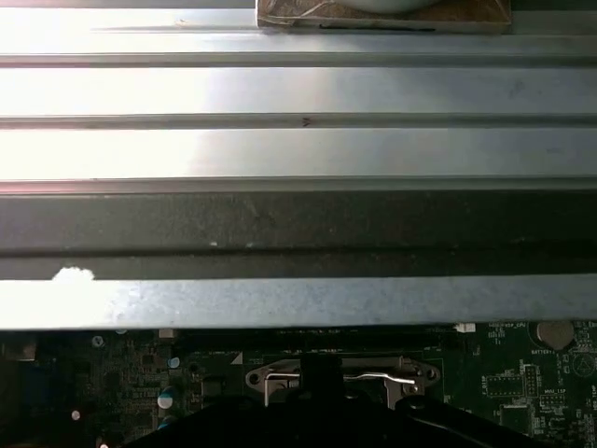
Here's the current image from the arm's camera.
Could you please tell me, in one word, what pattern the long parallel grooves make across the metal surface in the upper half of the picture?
Stripes
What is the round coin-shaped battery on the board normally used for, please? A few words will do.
Keeping clock and settings powered
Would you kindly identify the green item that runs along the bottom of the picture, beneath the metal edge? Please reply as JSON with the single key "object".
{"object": "circuit board"}
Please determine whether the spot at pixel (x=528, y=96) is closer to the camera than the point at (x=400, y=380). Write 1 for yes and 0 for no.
0
